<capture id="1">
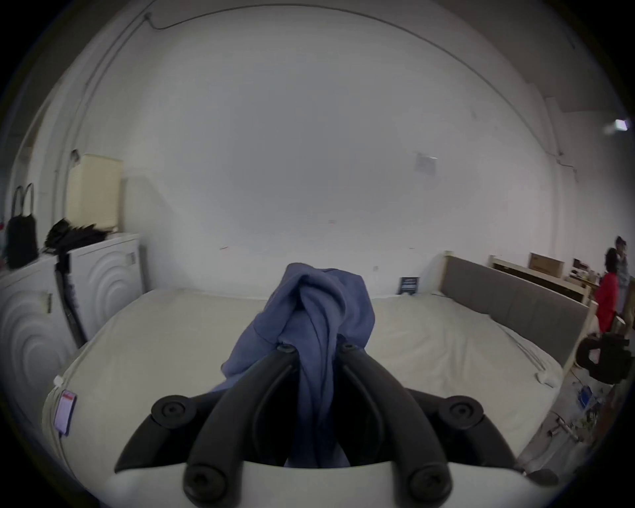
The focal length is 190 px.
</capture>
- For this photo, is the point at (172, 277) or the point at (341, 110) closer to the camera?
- The point at (341, 110)
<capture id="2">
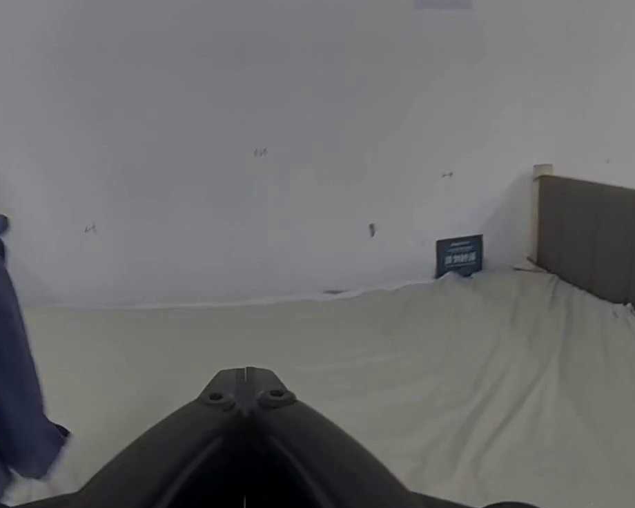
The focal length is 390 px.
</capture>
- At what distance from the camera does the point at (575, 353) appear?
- Around 27.9in
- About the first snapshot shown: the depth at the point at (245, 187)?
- Around 26.2in
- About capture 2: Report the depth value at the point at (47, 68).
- Around 42.2in
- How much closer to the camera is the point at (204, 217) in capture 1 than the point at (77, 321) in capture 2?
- 15.5in
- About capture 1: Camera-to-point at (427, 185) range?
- Around 28.9in
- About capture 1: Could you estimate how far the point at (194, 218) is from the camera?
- Around 26.4in
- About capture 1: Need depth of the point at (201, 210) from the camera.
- Around 26.3in
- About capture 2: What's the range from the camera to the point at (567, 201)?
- Around 41.6in
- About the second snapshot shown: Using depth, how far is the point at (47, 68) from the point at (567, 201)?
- Around 71.5in
